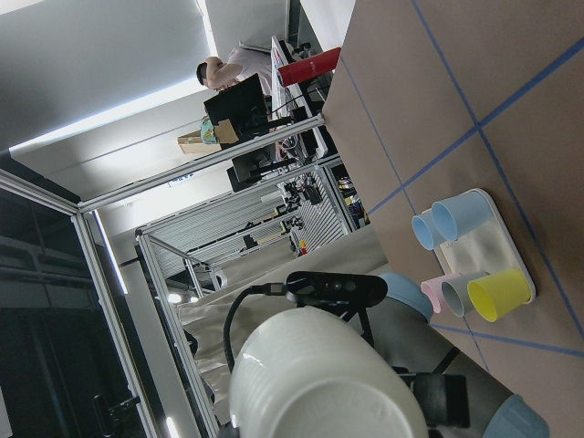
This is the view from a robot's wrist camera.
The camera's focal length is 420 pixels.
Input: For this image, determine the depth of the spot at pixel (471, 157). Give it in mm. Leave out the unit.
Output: 748
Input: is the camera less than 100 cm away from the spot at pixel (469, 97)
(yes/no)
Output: Yes.
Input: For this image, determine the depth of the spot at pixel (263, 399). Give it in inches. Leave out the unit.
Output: 9.4
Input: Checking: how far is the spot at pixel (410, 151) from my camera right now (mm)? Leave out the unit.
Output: 966
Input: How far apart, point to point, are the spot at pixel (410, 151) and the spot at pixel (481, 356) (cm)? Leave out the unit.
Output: 52.6
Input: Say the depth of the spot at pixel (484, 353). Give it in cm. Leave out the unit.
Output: 99.8
